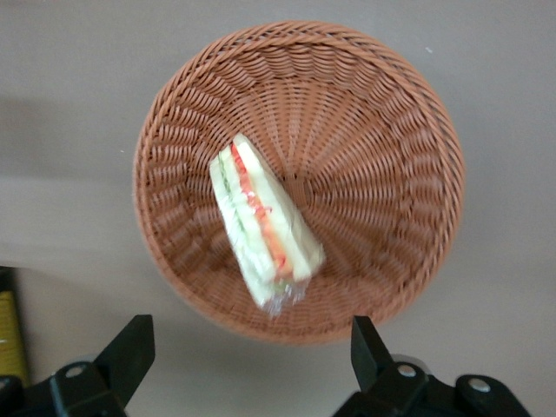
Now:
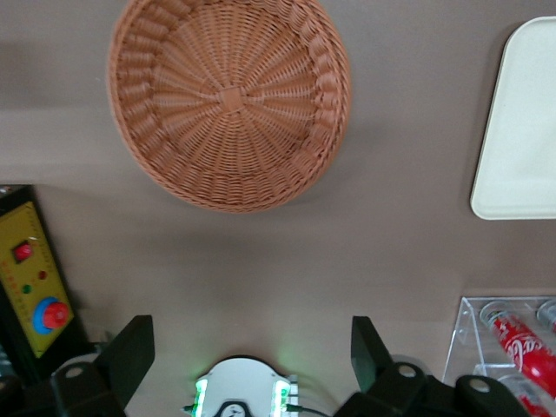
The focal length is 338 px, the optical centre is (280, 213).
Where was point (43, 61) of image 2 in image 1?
[61, 124]
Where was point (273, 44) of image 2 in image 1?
[356, 134]
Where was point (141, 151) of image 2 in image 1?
[162, 250]
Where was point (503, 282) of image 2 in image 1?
out of view
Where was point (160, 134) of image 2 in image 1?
[190, 227]
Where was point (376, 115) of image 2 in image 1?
[477, 231]
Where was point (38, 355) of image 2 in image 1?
out of view
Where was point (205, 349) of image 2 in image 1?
out of view
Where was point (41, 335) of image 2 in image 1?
out of view
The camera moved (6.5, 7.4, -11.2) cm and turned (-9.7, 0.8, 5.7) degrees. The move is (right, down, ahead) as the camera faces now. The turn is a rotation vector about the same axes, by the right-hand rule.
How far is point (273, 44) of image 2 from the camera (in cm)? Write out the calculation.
In image 1: (356, 134)
Lens distortion: small
Corrected for the turn = (356, 134) rotated by (9.7, -0.8, -5.7) degrees = (344, 63)
Disparity in x = 344 - 273 = 71 px
Pixels from centre = 344 - 280 = 64 px
Depth = (focal length * move right - pixels from centre * move ahead) / disparity = (338 * 6.5 - 64 * (-11.2)) / 71 = (2197 - (-716.8)) / 71 = 2913.8 / 71 = 41.0 cm
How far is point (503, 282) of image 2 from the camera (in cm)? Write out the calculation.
In image 1: out of view, so can't triangulate
Estimated depth ~ 56.3 cm
